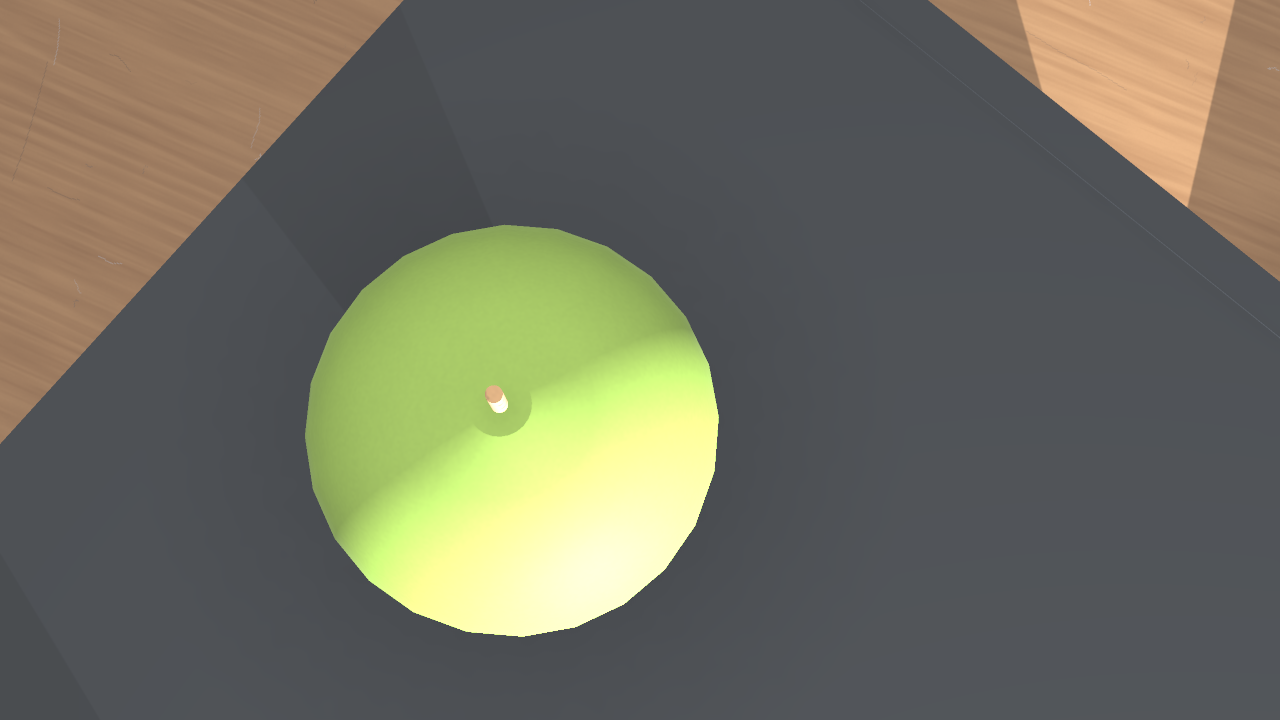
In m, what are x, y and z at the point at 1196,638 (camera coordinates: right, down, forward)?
(0.095, 0.047, 0.333)

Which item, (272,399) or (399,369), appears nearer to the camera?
(399,369)

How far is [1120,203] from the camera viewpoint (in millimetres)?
345

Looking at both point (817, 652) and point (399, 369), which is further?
point (817, 652)

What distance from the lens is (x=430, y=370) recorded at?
0.28 meters

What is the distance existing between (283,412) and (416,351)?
64 millimetres

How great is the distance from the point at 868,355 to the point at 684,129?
0.169ft

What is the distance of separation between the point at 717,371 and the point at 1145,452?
0.07m

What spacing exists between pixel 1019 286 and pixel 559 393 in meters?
0.10

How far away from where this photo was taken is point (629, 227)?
1.132ft

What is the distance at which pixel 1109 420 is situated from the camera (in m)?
0.34

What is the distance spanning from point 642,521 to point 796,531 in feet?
0.18

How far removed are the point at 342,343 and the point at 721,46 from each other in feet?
0.32

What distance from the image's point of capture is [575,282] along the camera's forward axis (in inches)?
11.40

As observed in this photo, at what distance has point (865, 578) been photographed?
335 millimetres

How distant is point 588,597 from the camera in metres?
0.29

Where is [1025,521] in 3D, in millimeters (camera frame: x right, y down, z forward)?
(66, 28, 336)

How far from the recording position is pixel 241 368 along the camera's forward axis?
34.1 centimetres

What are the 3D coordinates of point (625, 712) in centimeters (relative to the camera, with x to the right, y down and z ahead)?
(-0.2, 6.0, 33.2)

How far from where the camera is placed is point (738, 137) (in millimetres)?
347

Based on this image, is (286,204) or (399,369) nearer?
(399,369)
